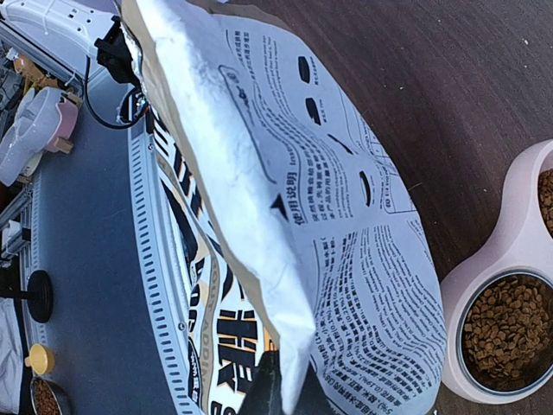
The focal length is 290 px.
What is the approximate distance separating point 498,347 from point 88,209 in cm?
61.3

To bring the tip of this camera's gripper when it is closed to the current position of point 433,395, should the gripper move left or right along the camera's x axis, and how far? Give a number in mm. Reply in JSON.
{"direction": "right", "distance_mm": 63}

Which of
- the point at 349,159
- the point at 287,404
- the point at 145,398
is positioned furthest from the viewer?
the point at 145,398

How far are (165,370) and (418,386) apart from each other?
350 mm

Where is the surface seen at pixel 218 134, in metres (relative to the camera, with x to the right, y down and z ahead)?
(-0.016, -0.018, 0.073)

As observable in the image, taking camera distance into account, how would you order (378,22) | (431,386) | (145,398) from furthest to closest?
1. (378,22)
2. (145,398)
3. (431,386)

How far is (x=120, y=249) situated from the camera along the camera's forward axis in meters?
0.401

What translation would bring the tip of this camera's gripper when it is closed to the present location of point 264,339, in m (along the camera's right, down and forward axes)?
(-0.008, -0.002, 0.016)

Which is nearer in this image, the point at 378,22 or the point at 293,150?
the point at 293,150

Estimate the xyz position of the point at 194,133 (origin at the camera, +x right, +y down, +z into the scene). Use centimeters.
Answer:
(-2.3, -1.9, 7.5)

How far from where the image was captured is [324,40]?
0.384m

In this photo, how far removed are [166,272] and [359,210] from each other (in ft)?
1.029

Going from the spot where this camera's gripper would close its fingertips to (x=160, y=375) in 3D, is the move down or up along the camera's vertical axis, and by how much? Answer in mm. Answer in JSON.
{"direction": "down", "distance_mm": 177}

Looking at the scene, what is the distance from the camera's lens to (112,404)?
340 mm

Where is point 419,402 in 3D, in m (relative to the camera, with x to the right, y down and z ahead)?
(0.054, 0.076, 0.087)

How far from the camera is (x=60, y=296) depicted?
43.0cm

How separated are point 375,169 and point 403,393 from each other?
113 millimetres

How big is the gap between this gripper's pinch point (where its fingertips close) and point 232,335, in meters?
0.046

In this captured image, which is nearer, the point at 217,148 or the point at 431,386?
the point at 217,148

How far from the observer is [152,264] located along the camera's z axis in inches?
14.75

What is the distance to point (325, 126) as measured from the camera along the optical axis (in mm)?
154

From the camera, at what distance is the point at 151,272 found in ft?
1.220

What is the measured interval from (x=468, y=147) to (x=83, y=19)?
0.531 m

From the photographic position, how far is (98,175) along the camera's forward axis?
46.3 centimetres

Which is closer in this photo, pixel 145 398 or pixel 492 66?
pixel 492 66

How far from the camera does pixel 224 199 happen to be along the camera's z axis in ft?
0.238

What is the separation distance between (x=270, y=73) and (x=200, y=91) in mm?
78
